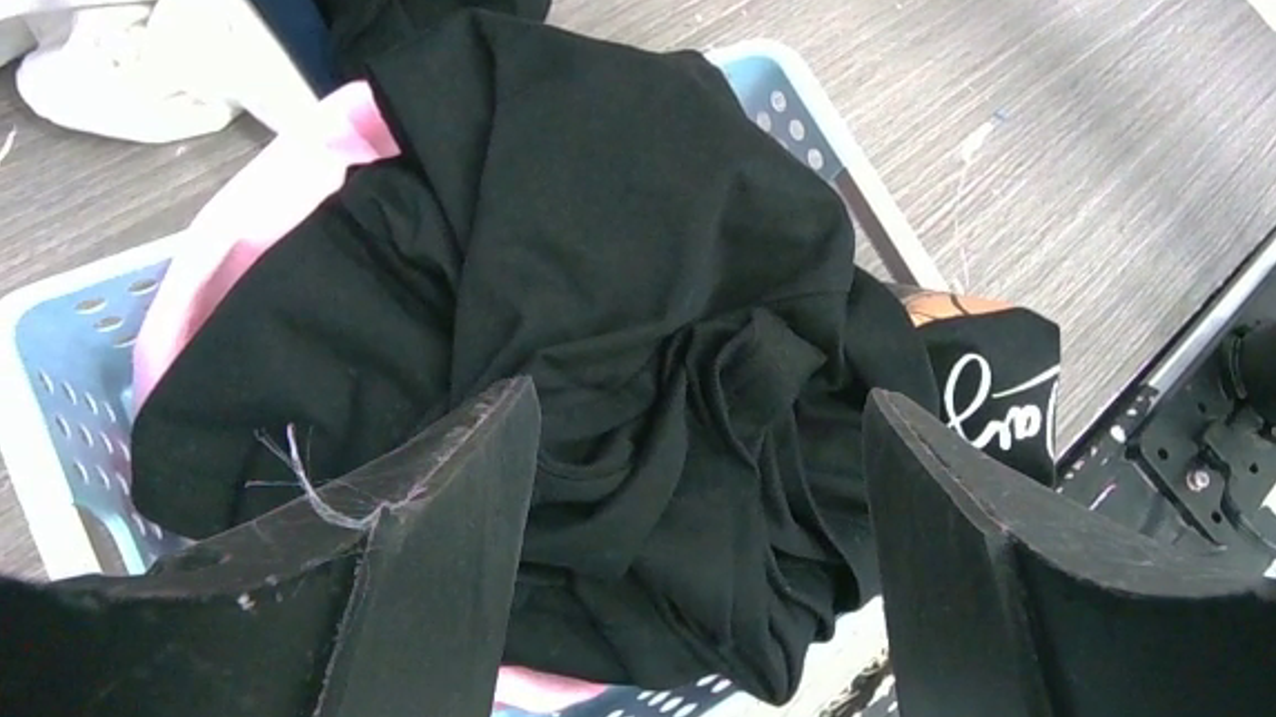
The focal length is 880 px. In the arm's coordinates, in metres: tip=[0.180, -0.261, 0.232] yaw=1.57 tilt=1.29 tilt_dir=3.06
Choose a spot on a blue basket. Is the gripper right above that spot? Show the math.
Blue basket: pixel (70, 328)
Going straight down, the gripper lands at: (607, 492)
Error right in the picture: about -0.156 m
Error up in the picture: about 0.051 m
Picture right, in the arm's axes = (cos(yaw), sin(yaw)) = (cos(1.57), sin(1.57)) = (0.001, 1.000)
Picture up, in the arm's axes = (-sin(yaw), cos(yaw)) = (-1.000, 0.001)
Move = error right * picture right + error up * picture up = -0.156 * (0.001, 1.000) + 0.051 * (-1.000, 0.001) = (-0.051, -0.156) m
Target = tip + move = (0.180, -0.261) + (-0.051, -0.156) = (0.129, -0.417) m
Distance to move = sqrt((-0.051)^2 + (-0.156)^2) = 0.164 m
Lined up (within 0.02 m)? 0.164 >= 0.02, so no
